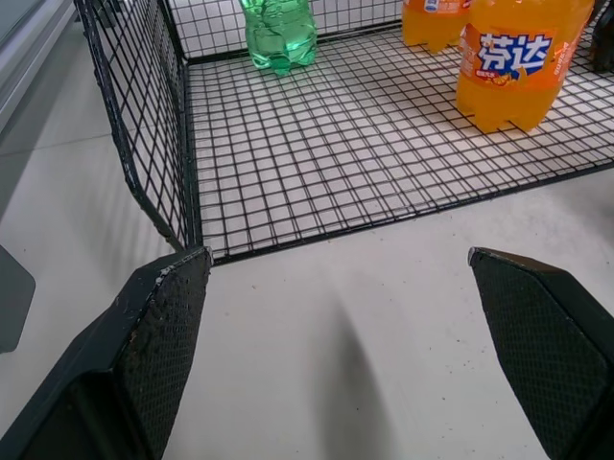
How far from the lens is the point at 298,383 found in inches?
5.55

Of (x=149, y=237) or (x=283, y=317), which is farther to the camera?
(x=149, y=237)

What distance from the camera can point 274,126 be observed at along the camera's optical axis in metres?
0.27

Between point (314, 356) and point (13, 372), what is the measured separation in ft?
0.41

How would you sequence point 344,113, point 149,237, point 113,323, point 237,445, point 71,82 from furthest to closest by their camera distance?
point 71,82, point 344,113, point 149,237, point 237,445, point 113,323

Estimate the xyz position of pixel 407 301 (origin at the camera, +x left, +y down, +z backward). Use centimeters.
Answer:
(-4.3, 3.0, -16.2)

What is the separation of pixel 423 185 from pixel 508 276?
13.7 cm

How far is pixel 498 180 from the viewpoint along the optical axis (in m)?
0.21

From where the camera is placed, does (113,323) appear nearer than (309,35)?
Yes

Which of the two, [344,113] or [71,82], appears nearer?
[344,113]

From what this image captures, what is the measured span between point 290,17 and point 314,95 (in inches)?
2.45

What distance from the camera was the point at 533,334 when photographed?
7.4cm

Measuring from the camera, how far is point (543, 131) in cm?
24.0

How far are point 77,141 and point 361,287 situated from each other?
0.788ft

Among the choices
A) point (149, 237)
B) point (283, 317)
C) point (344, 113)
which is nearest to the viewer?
point (283, 317)

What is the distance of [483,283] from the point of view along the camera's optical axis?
3.80 inches

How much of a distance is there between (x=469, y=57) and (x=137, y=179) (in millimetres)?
201

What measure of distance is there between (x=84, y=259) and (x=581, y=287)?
208mm

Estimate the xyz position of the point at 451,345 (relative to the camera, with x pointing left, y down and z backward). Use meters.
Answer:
(-0.056, 0.044, -0.146)

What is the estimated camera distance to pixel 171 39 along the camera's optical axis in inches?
12.69

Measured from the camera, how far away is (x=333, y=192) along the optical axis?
21.6cm

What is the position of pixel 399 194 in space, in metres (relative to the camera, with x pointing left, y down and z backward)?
(-0.051, -0.021, -0.210)

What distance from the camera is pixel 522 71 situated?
208mm
